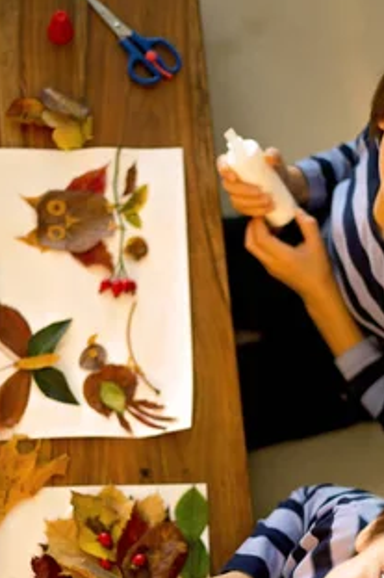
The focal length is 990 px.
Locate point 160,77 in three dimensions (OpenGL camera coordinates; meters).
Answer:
(-0.03, 0.24, -1.13)

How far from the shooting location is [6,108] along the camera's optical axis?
3.63ft

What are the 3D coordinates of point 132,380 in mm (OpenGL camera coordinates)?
(-61, -94, -1013)

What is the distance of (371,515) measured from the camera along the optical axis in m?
1.01

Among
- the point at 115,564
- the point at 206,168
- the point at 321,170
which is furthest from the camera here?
the point at 321,170

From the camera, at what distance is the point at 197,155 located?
1107 mm

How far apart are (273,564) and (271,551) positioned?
0.01 meters

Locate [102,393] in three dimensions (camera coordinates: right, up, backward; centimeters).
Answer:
(-9, -11, -100)

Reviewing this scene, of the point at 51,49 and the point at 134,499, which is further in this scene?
the point at 51,49

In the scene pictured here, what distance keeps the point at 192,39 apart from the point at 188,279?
0.96 feet

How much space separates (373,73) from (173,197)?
58 cm

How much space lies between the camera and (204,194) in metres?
1.09

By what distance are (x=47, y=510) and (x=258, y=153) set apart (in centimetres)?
47

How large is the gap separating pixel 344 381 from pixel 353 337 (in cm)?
9

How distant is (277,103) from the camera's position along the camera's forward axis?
152cm

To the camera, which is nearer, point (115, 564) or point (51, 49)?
point (115, 564)

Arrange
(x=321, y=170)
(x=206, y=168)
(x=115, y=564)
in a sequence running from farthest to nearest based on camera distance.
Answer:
(x=321, y=170) > (x=206, y=168) > (x=115, y=564)

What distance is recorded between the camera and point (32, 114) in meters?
1.10

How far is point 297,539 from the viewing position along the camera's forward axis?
1.06 metres

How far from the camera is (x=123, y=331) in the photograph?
1034mm

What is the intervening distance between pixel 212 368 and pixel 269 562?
0.68ft

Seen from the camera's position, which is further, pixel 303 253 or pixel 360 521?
pixel 303 253

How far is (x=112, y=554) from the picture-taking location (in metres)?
0.94
